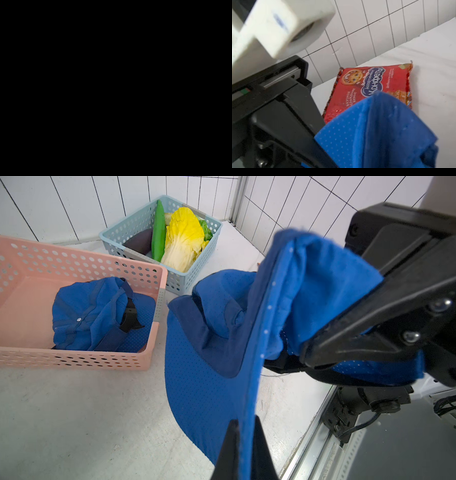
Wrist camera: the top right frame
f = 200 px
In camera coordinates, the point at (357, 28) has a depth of 27 in.
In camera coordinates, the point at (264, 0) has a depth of 3 in.
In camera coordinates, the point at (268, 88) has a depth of 6 in.
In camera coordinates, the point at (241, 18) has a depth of 4 in.
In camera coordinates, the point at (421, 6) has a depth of 28 in.
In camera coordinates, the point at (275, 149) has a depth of 5 in.
